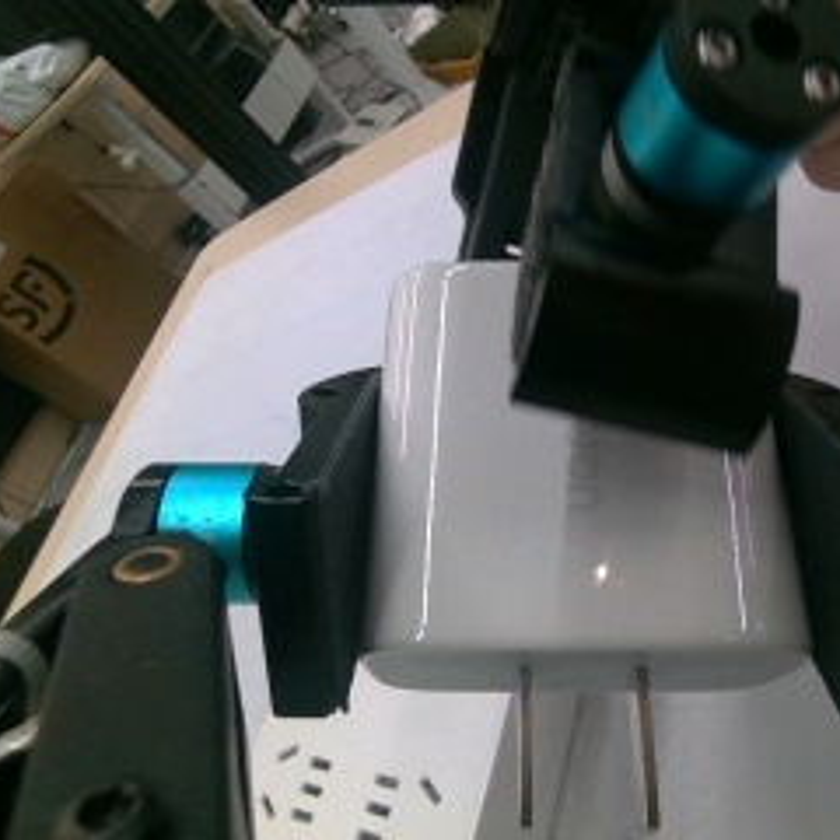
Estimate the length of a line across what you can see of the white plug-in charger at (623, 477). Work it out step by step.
Actual span ≈ 4.4 cm
Opposite edges: (379, 477), (778, 477)
Span in pixels = 778 - 379 = 399 px
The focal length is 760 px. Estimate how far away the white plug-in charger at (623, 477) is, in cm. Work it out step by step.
Distance = focal length × actual span / span in pixels = 760 × 4.4 / 399 = 8.4 cm
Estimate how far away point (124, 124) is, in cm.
219.8
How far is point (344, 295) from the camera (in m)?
0.430
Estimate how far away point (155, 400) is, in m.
0.507
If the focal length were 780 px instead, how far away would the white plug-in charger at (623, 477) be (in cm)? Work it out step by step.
Distance = focal length × actual span / span in pixels = 780 × 4.4 / 399 = 8.6 cm
